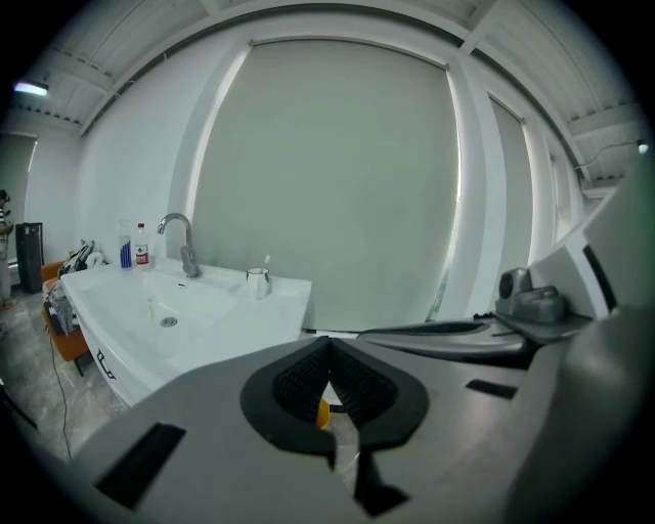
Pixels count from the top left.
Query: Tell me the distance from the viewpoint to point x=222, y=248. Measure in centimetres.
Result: Depth: 73.3 cm.
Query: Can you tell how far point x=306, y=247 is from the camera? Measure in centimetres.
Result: It's 75.1 cm away.
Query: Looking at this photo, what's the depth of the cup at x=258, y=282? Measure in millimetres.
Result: Somewhere near 465 mm.
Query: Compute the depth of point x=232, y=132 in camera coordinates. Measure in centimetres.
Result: 63.8 cm or so.
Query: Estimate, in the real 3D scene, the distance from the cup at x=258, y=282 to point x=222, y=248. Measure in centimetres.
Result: Roughly 45.6 cm in a straight line.
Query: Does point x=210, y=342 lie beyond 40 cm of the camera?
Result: Nope.
